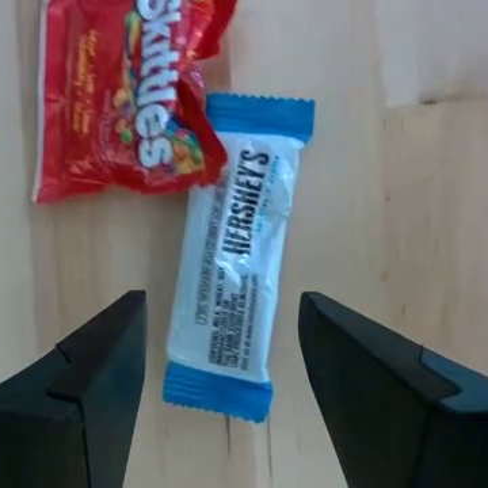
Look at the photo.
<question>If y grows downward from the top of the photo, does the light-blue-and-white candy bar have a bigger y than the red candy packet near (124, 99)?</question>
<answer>yes</answer>
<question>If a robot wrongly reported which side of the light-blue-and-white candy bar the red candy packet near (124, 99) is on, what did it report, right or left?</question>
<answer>right</answer>
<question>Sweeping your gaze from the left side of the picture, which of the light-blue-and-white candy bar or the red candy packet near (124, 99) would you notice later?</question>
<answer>the light-blue-and-white candy bar</answer>
